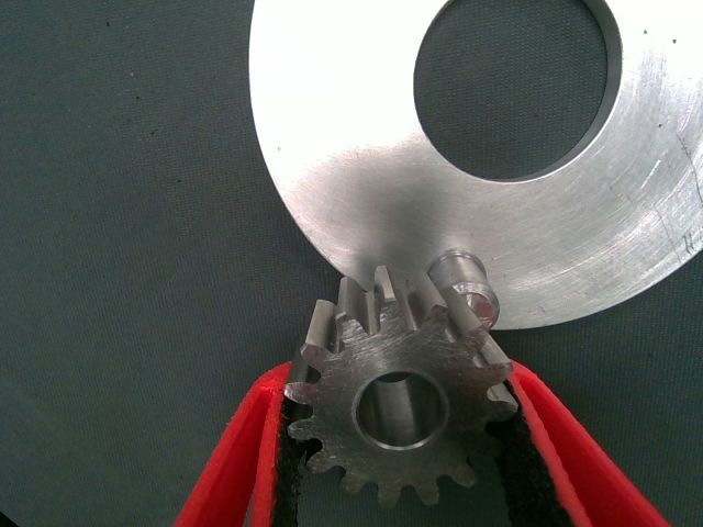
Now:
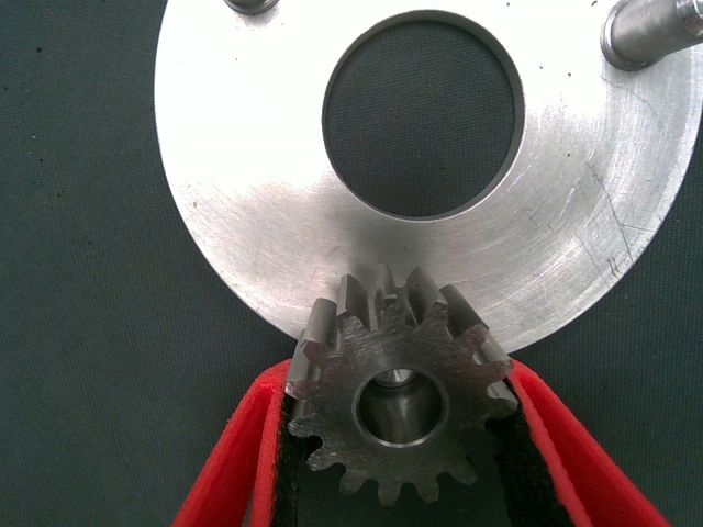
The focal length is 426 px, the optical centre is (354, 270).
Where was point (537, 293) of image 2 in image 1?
[607, 264]
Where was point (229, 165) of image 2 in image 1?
[317, 112]
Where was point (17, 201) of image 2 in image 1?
[112, 135]
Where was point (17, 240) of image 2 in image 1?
[109, 173]
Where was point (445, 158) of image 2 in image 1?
[530, 121]
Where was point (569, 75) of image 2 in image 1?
[674, 41]
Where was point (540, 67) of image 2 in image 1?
[645, 32]
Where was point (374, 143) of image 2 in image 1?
[460, 101]
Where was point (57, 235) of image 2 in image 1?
[147, 171]
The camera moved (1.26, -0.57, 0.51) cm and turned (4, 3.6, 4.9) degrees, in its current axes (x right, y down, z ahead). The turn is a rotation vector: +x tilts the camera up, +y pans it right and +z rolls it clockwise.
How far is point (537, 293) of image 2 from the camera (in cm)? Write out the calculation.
Same point in image 1: (607, 264)
Lens distortion: small
Without the rotation = (607, 264) rotated by (-4, -3.6, -4.9) degrees = (572, 274)
Parallax in x = 572 - 537 = 35 px
Pixels from centre = 572 - 354 = 218 px
Depth = (focal length * move right - pixels from centre * move ahead) / parallax = (426 * 1.26 - 218 * 0.51) / 35 = (536.76 - 111.18) / 35 = 425.58 / 35 = 12.2 cm
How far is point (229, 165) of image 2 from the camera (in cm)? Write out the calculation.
Same point in image 1: (317, 112)
Lens distortion: small
Without the rotation = (317, 112) rotated by (-4, -3.6, -4.9) degrees = (279, 149)
Parallax in x = 279 - 229 = 50 px
Pixels from centre = 279 - 354 = -75 px
Depth = (focal length * move right - pixels from centre * move ahead) / parallax = (426 * 1.26 - (-75) * 0.51) / 50 = (536.76 - (-38.25)) / 50 = 575.01 / 50 = 11.5 cm
